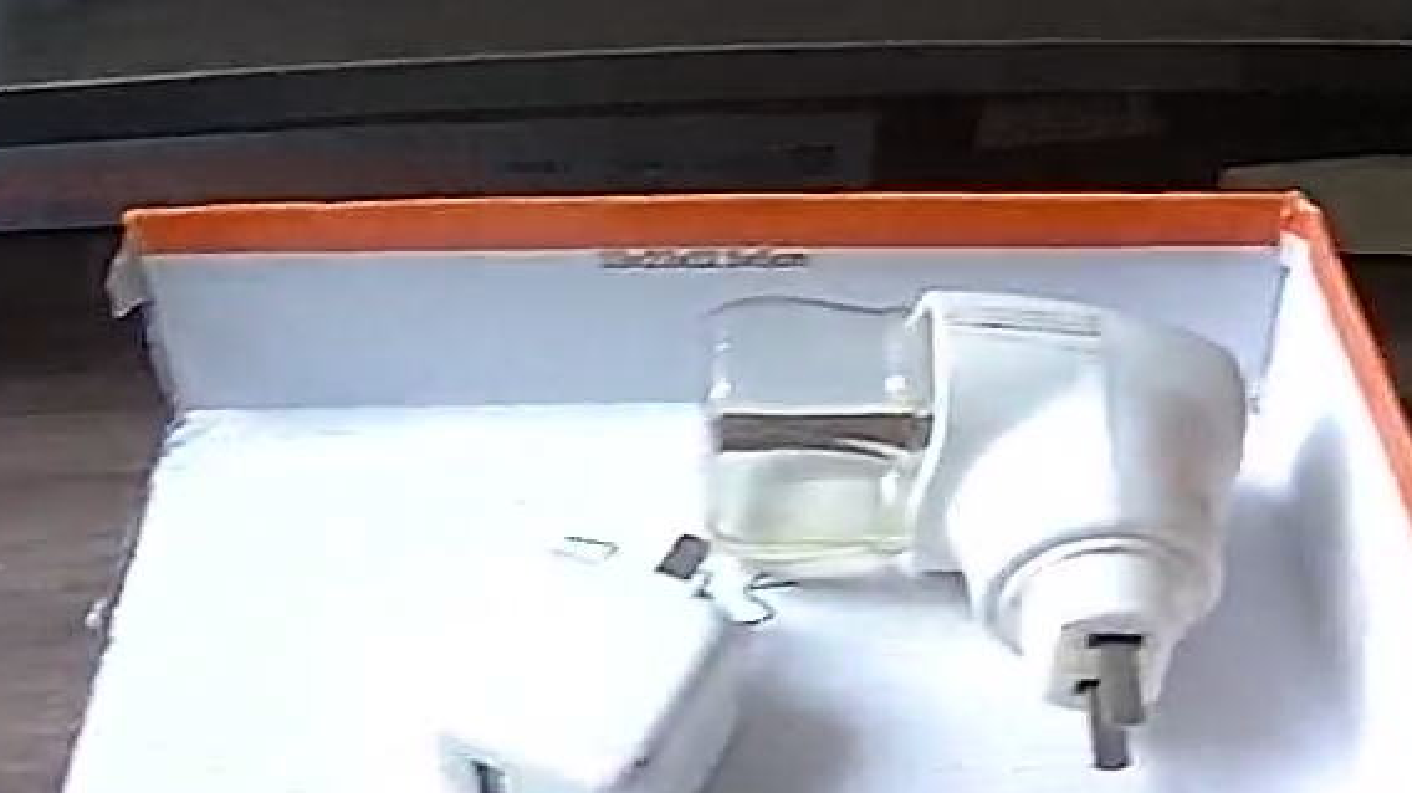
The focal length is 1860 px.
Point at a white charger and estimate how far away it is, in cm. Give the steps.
Location: (587, 667)
Opposite edges: (441, 672), (733, 721)
Size in pixels = √((733 - 441)² + (721 - 672)²) = 296 px
Real size ≈ 4.5 cm
Depth = focal length · real size / size in pixels = 1860 · 4.5 / 296 = 28.3 cm
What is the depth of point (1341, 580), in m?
0.29
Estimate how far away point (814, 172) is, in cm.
41.0
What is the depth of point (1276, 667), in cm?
29.8
